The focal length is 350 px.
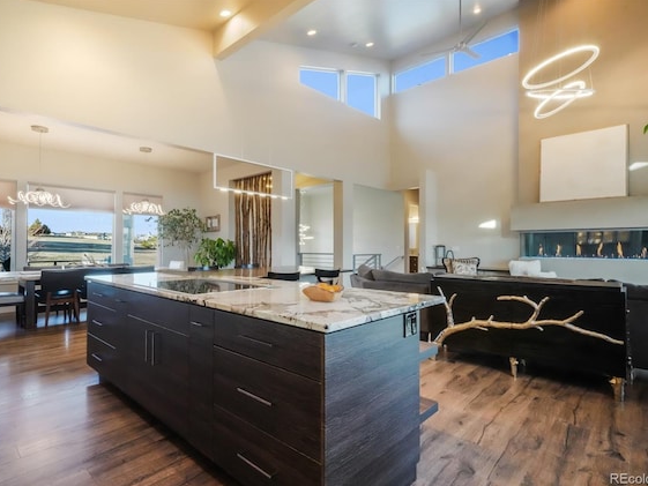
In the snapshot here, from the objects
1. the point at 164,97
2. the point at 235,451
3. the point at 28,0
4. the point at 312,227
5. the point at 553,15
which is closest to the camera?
the point at 235,451

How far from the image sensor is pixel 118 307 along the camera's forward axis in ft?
8.49

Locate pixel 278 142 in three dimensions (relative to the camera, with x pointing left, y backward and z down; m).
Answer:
(0.83, -6.29, -1.84)

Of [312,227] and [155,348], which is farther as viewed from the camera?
[312,227]

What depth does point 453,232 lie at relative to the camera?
801 cm

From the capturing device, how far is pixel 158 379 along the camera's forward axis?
7.01 feet

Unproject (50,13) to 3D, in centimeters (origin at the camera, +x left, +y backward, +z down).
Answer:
(305, -376, -256)

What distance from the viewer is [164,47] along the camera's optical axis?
4.69 meters

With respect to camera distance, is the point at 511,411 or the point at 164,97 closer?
the point at 511,411

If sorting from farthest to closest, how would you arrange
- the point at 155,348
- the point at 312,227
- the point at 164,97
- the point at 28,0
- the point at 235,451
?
the point at 312,227 > the point at 164,97 > the point at 28,0 > the point at 155,348 > the point at 235,451

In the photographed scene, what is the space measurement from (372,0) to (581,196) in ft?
16.2

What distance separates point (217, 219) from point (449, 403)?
673 cm

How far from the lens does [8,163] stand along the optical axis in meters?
5.96

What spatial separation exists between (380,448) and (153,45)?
5.35 m

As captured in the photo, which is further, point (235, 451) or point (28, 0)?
point (28, 0)

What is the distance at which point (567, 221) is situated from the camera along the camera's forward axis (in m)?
6.27

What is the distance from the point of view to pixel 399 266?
975cm

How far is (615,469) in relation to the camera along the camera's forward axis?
1.91m

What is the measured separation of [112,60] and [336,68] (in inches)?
189

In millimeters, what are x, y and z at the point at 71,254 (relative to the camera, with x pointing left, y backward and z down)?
(5174, -6918, 237)

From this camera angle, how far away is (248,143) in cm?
577

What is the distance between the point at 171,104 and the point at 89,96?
1002mm

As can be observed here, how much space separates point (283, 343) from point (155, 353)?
121cm
